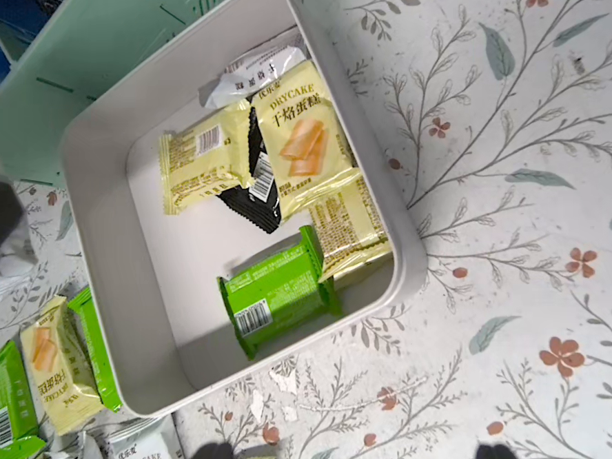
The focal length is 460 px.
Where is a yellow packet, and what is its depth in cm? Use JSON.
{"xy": [205, 156], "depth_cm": 29.8}
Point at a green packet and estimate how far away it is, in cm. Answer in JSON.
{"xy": [3, 397], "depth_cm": 36.3}
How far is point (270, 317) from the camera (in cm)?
28.3
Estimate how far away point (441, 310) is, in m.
0.266
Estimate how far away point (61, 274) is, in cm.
37.4
